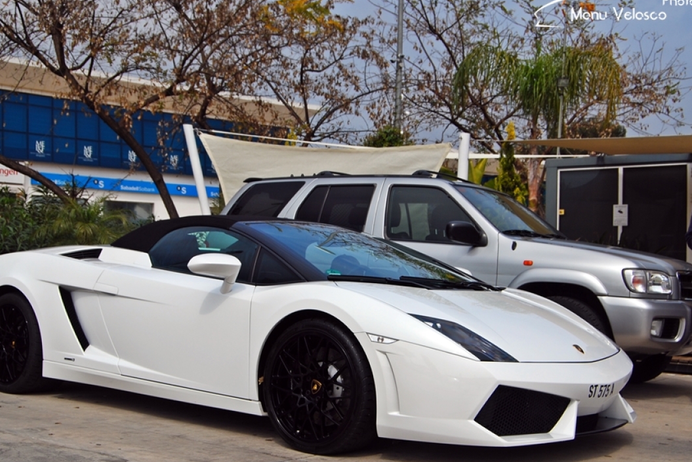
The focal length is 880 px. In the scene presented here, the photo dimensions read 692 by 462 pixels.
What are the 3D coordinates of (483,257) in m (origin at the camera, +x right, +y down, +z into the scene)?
(1.16, 0.22, 7.47)

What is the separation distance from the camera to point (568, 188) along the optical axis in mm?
13252

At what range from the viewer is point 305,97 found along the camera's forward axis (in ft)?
75.0

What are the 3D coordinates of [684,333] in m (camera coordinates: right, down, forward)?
(2.62, 0.79, 6.88)

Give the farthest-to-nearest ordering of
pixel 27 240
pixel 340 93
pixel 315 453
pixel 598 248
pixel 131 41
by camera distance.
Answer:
pixel 340 93, pixel 131 41, pixel 27 240, pixel 598 248, pixel 315 453

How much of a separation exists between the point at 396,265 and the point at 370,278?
1.60 feet

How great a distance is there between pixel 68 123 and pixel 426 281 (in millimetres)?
46104

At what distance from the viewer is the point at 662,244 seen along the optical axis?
41.1 feet

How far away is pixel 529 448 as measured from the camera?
4987mm

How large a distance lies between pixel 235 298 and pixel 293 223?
99 cm

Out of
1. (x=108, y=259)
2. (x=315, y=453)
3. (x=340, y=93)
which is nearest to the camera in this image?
(x=315, y=453)

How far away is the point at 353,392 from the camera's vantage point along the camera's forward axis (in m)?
4.48

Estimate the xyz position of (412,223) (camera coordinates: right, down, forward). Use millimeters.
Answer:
(602, -70, 7970)

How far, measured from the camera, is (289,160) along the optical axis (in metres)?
10.8

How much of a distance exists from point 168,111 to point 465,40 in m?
9.39

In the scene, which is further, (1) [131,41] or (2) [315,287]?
(1) [131,41]

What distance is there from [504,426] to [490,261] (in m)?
3.20

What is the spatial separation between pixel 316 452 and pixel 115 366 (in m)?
1.65

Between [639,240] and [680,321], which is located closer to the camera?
[680,321]

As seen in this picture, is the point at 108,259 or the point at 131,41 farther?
the point at 131,41

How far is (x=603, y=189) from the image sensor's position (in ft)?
42.6

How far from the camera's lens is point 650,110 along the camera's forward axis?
25474 mm

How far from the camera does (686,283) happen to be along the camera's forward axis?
7.21 meters
